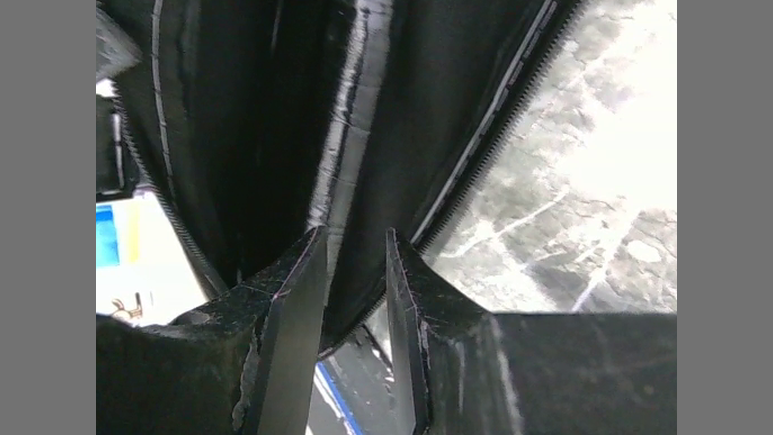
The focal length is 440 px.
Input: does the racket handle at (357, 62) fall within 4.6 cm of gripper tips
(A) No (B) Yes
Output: A
